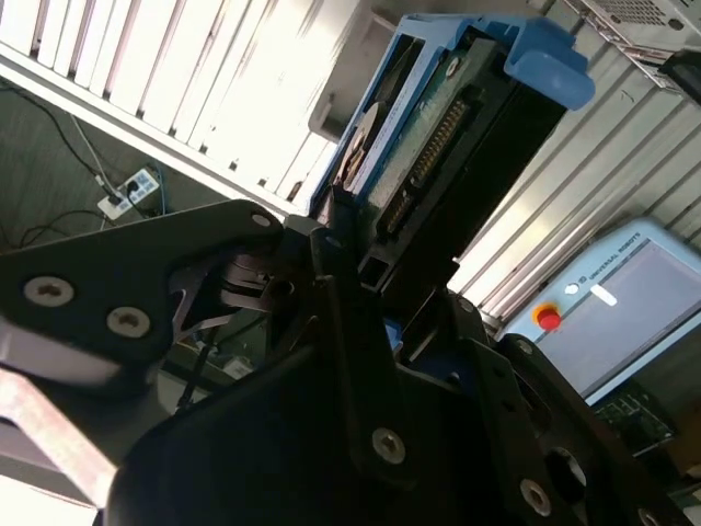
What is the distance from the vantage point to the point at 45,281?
0.07 metres

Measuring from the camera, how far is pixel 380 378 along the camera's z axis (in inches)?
3.02

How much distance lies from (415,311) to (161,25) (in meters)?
0.47

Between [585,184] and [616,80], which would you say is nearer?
[616,80]

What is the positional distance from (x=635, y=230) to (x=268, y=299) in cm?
56.8

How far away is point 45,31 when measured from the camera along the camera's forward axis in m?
0.46

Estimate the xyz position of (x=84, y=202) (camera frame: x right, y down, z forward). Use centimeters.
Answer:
(-90.6, -20.2, 148.2)

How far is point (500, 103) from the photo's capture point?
0.337ft

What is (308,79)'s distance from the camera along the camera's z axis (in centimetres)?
48.2

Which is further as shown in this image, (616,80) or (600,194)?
(600,194)

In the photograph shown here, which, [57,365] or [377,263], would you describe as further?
[377,263]

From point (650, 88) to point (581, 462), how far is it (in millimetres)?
536

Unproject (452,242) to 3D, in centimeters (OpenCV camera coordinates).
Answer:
(2.9, -0.5, 11.9)

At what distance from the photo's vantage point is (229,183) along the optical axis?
1.809 ft

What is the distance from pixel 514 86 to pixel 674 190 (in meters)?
0.58

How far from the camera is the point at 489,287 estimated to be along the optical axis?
2.053 ft

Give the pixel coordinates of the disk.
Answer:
[438, 143]

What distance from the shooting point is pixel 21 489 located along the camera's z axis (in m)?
0.45
